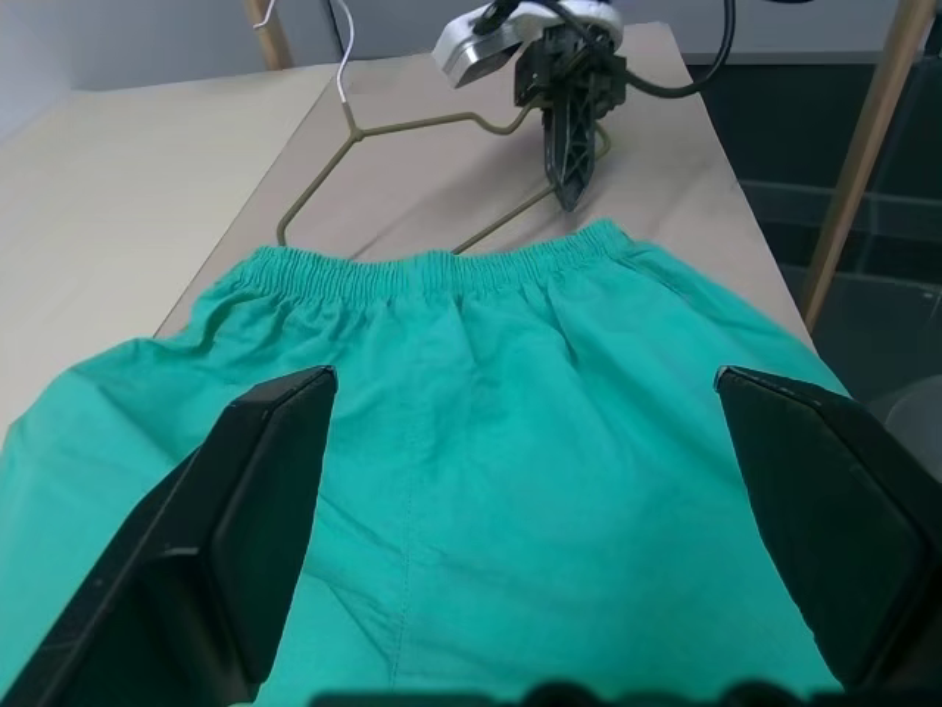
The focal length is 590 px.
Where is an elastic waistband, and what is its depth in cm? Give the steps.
Position in the image: (292, 273)
Endpoints: (222, 282), (632, 249)
Apparent span = sqrt((632 - 222)^2 + (282 - 249)^2) = 411 px
Physical span ≈ 23.3 cm
Depth = focal length * physical span / apparent span = 590 * 23.3 / 411 = 33.4 cm
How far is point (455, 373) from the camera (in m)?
0.28
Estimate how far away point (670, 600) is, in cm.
20.4
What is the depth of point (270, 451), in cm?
7.4
